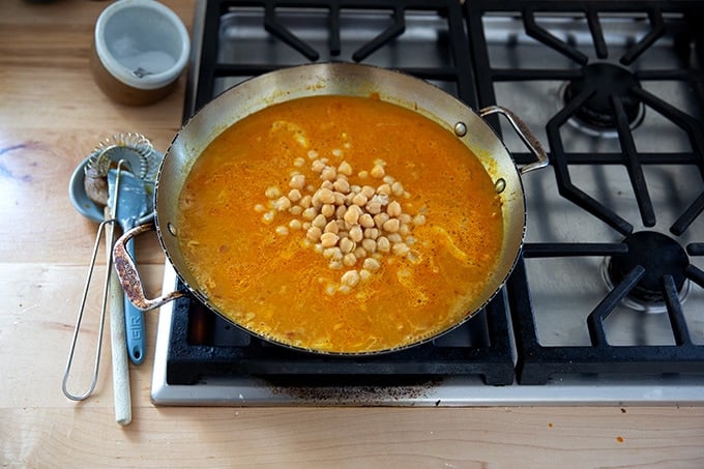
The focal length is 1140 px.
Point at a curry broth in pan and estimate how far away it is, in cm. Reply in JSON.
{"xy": [340, 224], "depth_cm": 103.0}
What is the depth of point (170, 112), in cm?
113.4
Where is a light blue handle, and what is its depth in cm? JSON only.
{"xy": [134, 323], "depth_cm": 99.0}
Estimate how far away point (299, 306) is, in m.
0.974
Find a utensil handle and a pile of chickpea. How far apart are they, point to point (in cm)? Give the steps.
Utensil handle: at (118, 339), depth ≈ 97.9 cm
Pile of chickpea: at (346, 216), depth ≈ 102.7 cm
Difference across the image ≈ 22.3 cm
Depth difference = 102.7 − 97.9 = 4.8 cm
Straight-line distance = √(difference across the image² + depth difference²) = √(22.3² + 4.8²) = 22.8 cm
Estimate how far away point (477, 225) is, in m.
1.035
